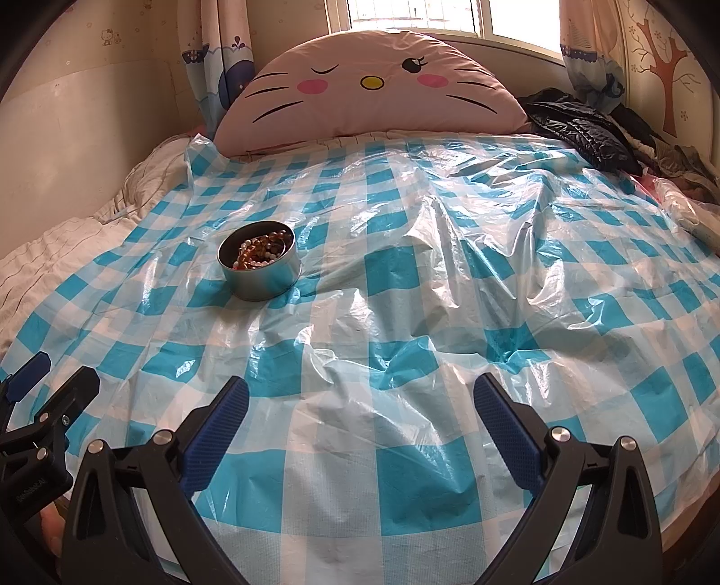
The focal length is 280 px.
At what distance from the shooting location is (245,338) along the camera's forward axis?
0.845ft

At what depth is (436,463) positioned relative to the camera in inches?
5.32

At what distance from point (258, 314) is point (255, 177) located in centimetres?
58.1

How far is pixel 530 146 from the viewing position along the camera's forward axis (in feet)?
1.943

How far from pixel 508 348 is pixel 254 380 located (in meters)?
0.228

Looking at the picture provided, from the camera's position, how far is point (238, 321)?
10.88 inches

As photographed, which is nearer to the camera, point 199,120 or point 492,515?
point 492,515

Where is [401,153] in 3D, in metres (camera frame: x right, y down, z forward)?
(0.105, -0.394, 0.653)

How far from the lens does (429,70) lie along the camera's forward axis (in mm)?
645

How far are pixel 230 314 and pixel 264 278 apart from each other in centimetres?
5.7

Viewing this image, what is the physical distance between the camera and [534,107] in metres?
0.665

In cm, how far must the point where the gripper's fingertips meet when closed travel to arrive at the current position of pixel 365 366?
9.9

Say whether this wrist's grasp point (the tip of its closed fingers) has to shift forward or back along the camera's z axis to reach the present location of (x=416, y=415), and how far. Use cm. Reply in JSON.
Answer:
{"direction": "forward", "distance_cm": 3.9}

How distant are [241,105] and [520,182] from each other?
0.881 meters

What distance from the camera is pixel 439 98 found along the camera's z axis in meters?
0.674

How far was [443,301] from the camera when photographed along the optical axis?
0.811 ft

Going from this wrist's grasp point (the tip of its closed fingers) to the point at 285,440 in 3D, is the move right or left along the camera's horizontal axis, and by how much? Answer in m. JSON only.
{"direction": "left", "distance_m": 0.052}

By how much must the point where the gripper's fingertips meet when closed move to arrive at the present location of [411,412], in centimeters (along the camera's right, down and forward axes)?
(3.2, 3.7, 4.3)

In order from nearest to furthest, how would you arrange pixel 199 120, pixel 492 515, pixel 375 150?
1. pixel 492 515
2. pixel 375 150
3. pixel 199 120

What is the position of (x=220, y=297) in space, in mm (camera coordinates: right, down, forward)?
(-170, -6, 305)

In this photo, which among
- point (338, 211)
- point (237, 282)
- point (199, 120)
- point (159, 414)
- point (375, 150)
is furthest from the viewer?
point (199, 120)

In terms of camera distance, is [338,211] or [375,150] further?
[375,150]

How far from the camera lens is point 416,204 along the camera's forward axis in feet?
1.238

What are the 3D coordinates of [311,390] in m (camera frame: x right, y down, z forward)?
(-0.038, 0.067, 0.200)

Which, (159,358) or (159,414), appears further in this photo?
(159,358)

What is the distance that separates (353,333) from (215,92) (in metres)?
1.026

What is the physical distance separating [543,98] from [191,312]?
50.67 inches
